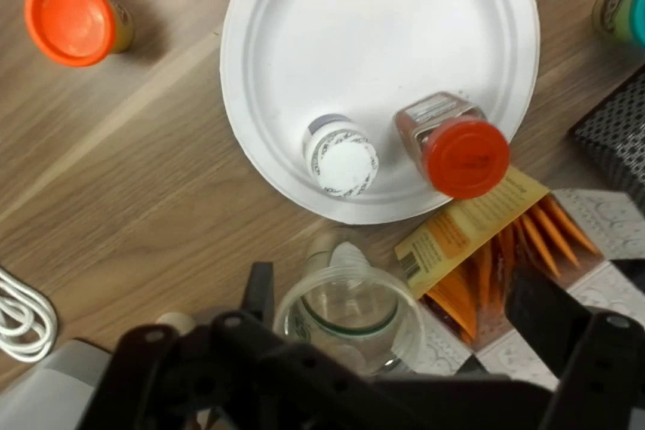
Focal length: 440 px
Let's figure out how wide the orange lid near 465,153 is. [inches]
1.8
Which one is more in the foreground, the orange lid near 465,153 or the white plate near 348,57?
orange lid
